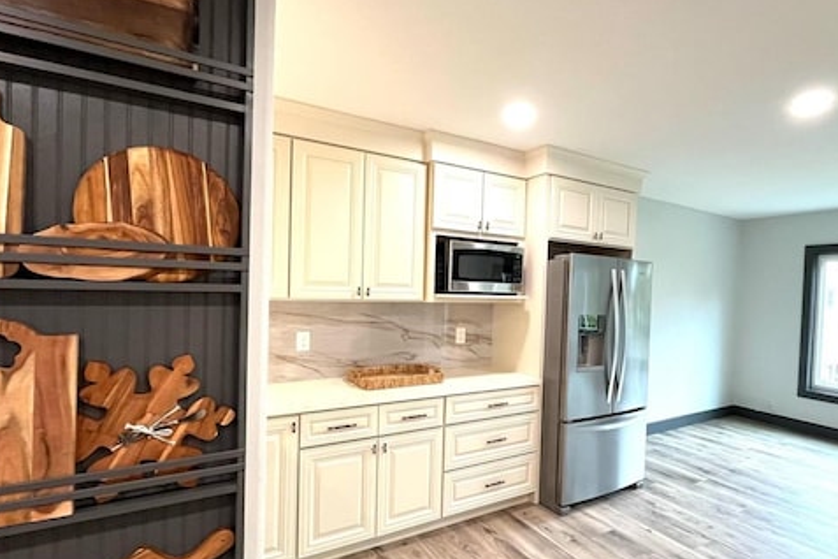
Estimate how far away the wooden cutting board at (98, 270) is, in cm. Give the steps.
Edges: (22, 252), (161, 252)
True size ≈ 33.8 cm
Size in pixels = 161 - 22 = 139 px
Focal length ≈ 450 px
Depth = focal length · true size / size in pixels = 450 · 33.8 / 139 = 109.4 cm
